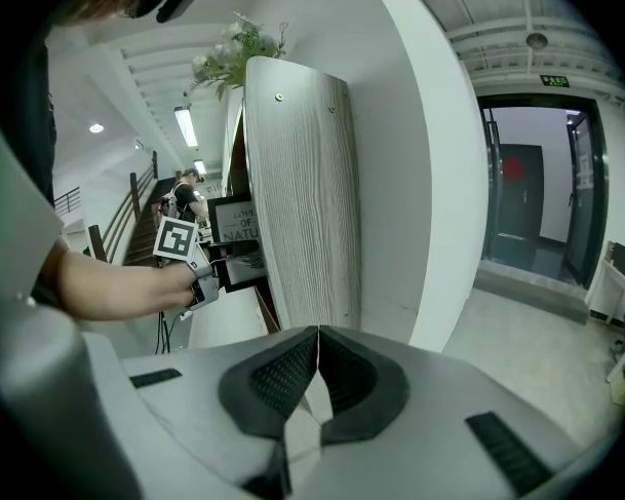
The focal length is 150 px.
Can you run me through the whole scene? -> It's an indoor space with white walls and a wood-grain cabinet or shelf panel in the middle, topped with white flowers and greenery. On the left there's an arm with a black-and-white square marker at the wrist, with another person and a staircase behind it. On the right, a dark-framed doorway sits under a green sign.
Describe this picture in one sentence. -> A fisheye view over a gripper shows a light wood-grain panel with flowers on top, someone's arm wearing a wrist-mounted marker, and an open doorway off to the right.
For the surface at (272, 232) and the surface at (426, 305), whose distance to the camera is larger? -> surface at (426, 305)
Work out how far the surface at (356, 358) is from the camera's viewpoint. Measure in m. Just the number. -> 0.067
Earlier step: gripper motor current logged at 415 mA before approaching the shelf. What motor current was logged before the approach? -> 415 mA
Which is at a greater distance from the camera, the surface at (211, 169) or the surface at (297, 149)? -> surface at (211, 169)
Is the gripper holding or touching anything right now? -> No, there's nothing visible between the gripper's fingers.
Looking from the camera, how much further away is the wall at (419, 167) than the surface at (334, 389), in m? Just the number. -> 0.045
